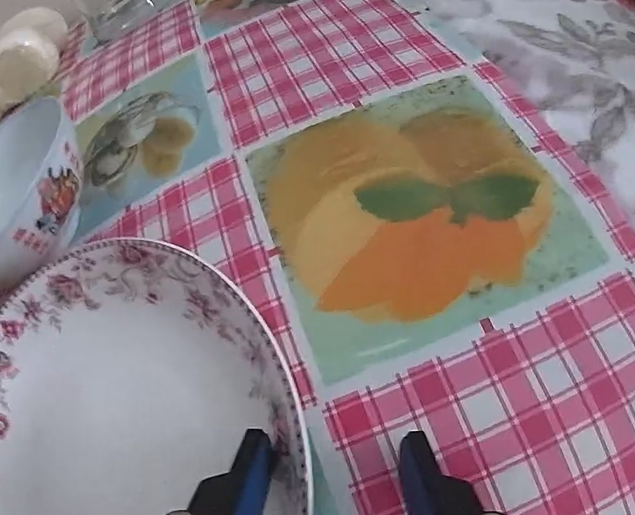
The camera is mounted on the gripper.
Q: Report the depth value at the spot at (426, 83). (in cm) Digits only.
A: 19.6
Q: What's the depth to the spot at (354, 446) in cm? Digits only.
A: 12.6
Q: farther from camera: the spot at (443, 345) than the spot at (511, 31)? Write 1 for yes and 0 for no.
A: 0
